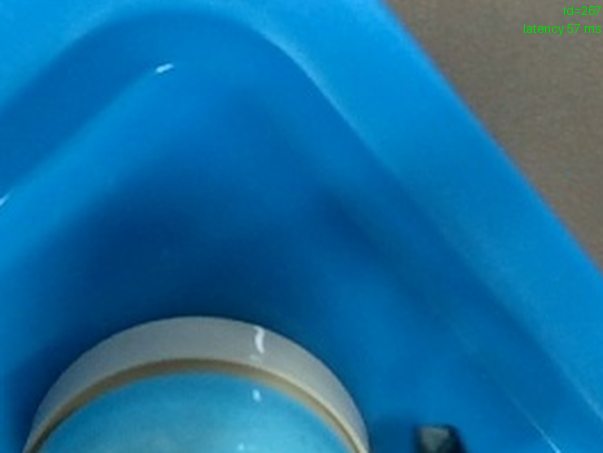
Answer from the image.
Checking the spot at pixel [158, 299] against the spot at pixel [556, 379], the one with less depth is the spot at pixel [556, 379].
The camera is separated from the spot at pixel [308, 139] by 14.3 cm.
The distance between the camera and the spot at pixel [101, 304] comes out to 15.4 cm.
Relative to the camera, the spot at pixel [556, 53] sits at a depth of 14.9 cm.
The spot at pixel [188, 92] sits 14.1 cm from the camera.
